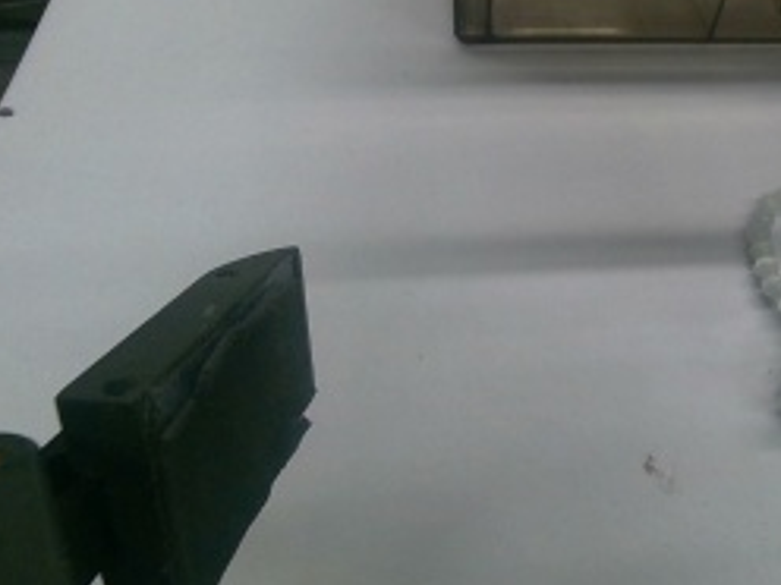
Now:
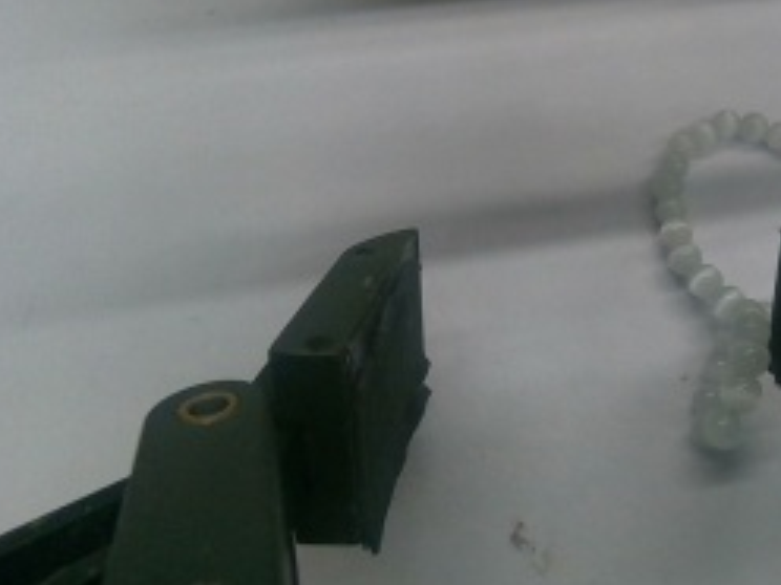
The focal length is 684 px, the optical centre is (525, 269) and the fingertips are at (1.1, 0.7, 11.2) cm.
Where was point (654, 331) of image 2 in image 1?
[747, 336]
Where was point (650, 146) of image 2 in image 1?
[743, 203]
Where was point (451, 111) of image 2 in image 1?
[588, 163]
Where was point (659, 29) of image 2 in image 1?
[749, 118]
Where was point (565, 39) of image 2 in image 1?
[675, 119]
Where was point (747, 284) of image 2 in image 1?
out of view
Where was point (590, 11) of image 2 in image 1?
[694, 99]
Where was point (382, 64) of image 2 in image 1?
[535, 124]
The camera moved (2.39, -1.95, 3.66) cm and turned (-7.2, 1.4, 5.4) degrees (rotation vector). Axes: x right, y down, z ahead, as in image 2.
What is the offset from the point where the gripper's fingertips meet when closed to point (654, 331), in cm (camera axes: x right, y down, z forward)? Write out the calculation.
Same point in image 1: (747, 336)
Lens distortion: small
Without the rotation = (747, 336) rotated by (7.2, -1.4, -5.4) degrees = (729, 230)
Shift in y = 230 − 331 = -101 px
Pixels from centre = 230 − 269 = -39 px
Depth = (focal length × move down − pixels from centre × move ahead) ÷ shift = (684 × (-1.95) − (-39) × 3.66) ÷ (-101) = (-1333.8 − (-142.74)) ÷ (-101) = -1191.06 ÷ (-101) = 11.8 cm
Right of the camera = (x − centre x) × depth ÷ focal length = (654 − 525) × 11.8 ÷ 684 = 2.2 cm
Down from the camera = (y − centre y) × depth ÷ focal length = (331 − 269) × 11.8 ÷ 684 = 1.1 cm
Offset = (right, down, depth) − fingertips = (2.2, 1.1, 11.8) − (1.1, 0.7, 11.2) = (1.1, 0.4, 0.6) cm
Would the fingertips close on that exact spot? yes
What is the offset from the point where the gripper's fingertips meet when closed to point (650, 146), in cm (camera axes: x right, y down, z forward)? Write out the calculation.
Same point in image 1: (743, 203)
Lens distortion: small
Without the rotation = (743, 203) rotated by (7.2, -1.4, -5.4) degrees = (718, 96)
Shift in x = 718 − 650 = 68 px
Pixels from centre = 718 − 525 = 193 px
Depth = (focal length × move right − pixels from centre × move ahead) ÷ shift = (684 × 2.39 − 193 × 3.66) ÷ 68 = (1634.76 − 706.38) ÷ 68 = 928.38 ÷ 68 = 13.7 cm
Right of the camera = (x − centre x) × depth ÷ focal length = (650 − 525) × 13.7 ÷ 684 = 2.5 cm
Down from the camera = (y − centre y) × depth ÷ focal length = (146 − 269) × 13.7 ÷ 684 = -2.5 cm
Offset = (right, down, depth) − fingertips = (2.5, -2.5, 13.7) − (1.1, 0.7, 11.2) = (1.4, -3.2, 2.5) cm
Would the fingertips close on that exact spot? no
